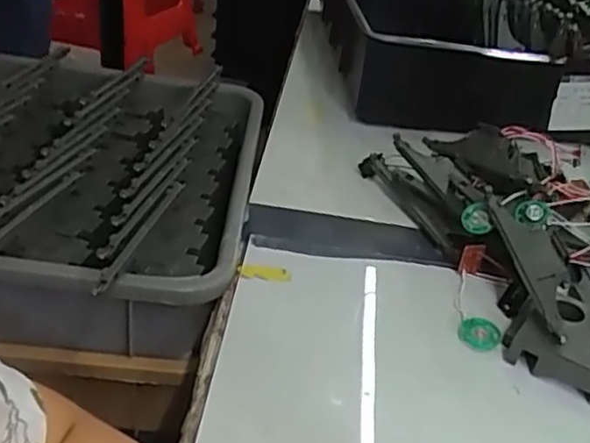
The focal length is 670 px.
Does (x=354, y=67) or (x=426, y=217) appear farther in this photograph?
(x=354, y=67)

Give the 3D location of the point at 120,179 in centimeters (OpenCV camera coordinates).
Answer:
(-15.9, -3.8, 62.0)

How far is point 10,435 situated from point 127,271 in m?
0.197

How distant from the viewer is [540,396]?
0.448m

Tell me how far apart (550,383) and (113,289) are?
12.06 inches

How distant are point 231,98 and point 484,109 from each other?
290 mm

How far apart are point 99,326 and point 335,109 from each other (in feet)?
1.477

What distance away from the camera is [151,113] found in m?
0.725

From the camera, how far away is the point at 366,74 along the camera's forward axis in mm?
810

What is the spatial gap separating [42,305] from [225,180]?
0.684 feet

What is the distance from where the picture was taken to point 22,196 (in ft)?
1.731

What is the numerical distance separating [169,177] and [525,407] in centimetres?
33.0

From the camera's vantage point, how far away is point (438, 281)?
0.540m

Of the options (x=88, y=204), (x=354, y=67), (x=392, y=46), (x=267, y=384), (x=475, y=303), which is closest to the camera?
(x=267, y=384)

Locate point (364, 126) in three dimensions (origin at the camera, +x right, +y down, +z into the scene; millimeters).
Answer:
(79, -109, 766)

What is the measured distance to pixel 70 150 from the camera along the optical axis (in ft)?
1.969

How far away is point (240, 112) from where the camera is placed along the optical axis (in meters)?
0.734

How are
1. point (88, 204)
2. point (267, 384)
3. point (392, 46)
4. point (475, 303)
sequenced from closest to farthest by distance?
point (267, 384) → point (475, 303) → point (88, 204) → point (392, 46)

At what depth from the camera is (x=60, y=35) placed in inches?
87.70

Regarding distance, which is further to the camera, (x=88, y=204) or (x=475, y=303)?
(x=88, y=204)

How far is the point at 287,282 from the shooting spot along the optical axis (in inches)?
20.41

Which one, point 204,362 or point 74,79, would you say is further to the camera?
point 74,79

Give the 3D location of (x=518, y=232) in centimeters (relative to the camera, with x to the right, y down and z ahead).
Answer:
(17.3, 0.9, 51.5)
